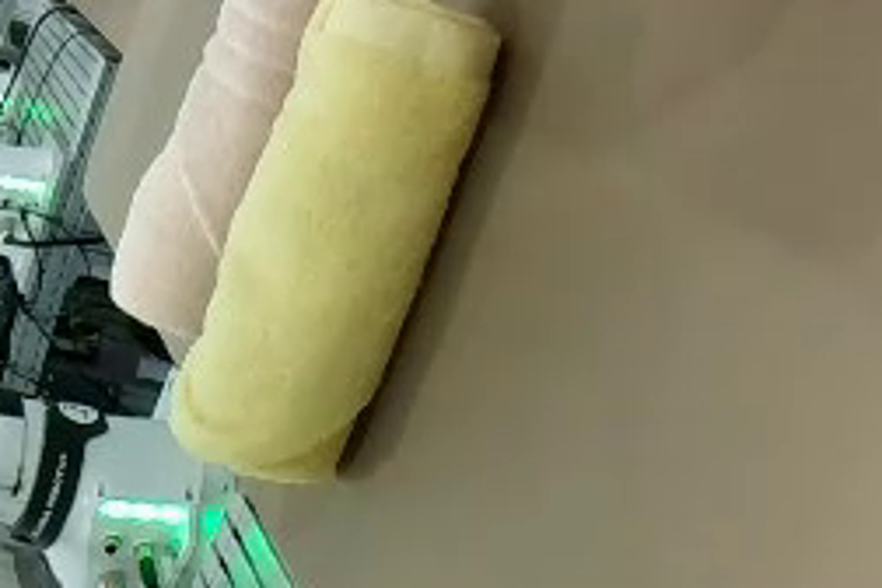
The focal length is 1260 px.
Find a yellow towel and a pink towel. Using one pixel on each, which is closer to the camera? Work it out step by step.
Yellow towel: at (327, 246), depth ≈ 50.0 cm
Pink towel: at (187, 194), depth ≈ 65.9 cm
Depths: 50.0 < 65.9
Closer to the camera: yellow towel
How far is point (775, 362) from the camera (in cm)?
33.4
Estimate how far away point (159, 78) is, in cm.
101.0
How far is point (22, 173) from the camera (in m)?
2.293
